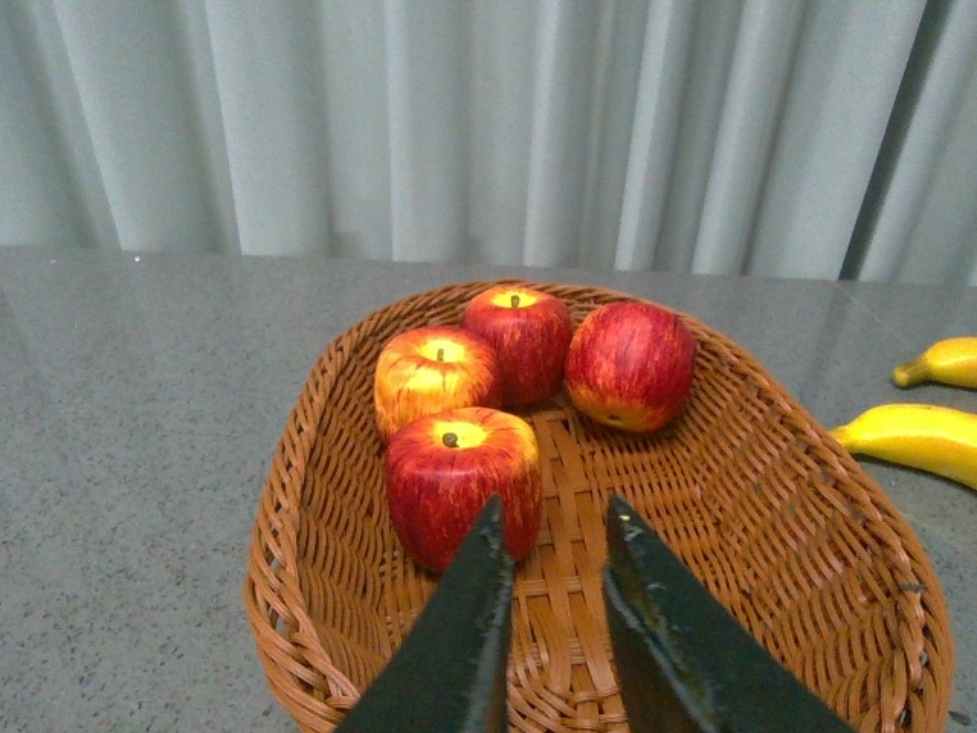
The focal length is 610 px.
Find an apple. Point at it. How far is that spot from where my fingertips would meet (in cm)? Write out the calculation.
Where the fingertips would meet: at (541, 504), depth ≈ 10.2 cm
Apple: at (455, 457), depth ≈ 24.0 cm
Forward = object depth - fingertip depth = 24.0 - 10.2 = 13.8 cm
Right of the fingertips ≈ -2.2 cm
Down from the fingertips ≈ 1.1 cm
Total distance = sqrt(forward^2 + right^2 + down^2) = sqrt(13.8^2 + (-2.2)^2 + 1.1^2) = 14.0 cm
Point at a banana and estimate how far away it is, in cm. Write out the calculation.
Pixel: (931, 439)
Opposite edges: (902, 464), (920, 406)
Span in the image = sqrt((920 - 902)^2 + (464 - 406)^2) = 61 px
True span ≈ 3.6 cm
Depth = focal length * true span / span in the image = 610 * 3.6 / 61 = 36.0 cm
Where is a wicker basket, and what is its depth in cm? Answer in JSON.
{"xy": [748, 489], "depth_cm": 29.3}
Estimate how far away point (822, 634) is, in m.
0.220
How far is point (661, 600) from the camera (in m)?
0.072
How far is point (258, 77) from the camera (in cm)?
57.3
